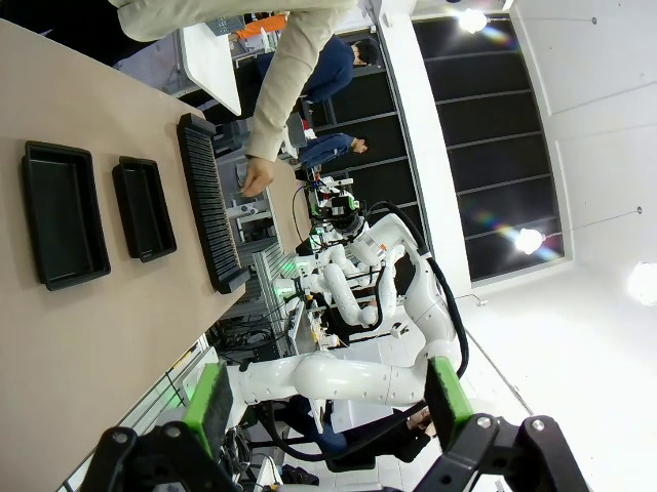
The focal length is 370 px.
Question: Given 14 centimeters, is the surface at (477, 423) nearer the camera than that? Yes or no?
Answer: Yes.

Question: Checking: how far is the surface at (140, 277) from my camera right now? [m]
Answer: 0.608 meters.

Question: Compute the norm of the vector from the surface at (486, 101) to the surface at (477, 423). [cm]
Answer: 640.4 centimeters.

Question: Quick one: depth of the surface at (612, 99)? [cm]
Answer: 362.0 centimeters.

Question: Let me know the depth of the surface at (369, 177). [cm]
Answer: 577.4 centimeters.

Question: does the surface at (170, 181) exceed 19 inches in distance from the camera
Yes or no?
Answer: Yes.

